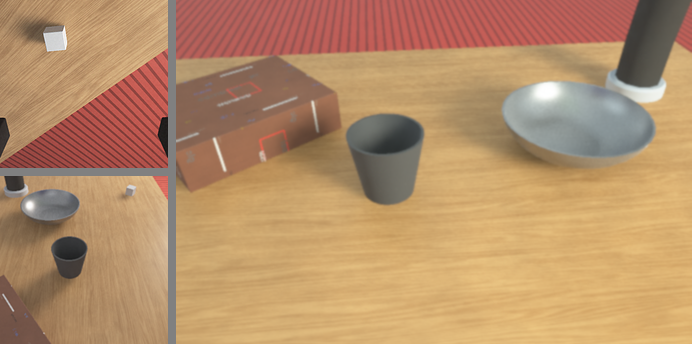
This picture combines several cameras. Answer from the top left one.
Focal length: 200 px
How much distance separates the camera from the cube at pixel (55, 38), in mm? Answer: Approximately 294 mm.
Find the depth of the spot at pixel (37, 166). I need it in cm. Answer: Approximately 151.6 cm.
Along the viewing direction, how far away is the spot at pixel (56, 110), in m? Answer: Approximately 0.410 m.
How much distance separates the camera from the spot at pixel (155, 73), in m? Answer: Approximately 1.054 m.
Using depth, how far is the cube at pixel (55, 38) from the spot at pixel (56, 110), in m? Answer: Approximately 0.169 m.
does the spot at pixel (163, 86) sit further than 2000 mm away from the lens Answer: Nope.
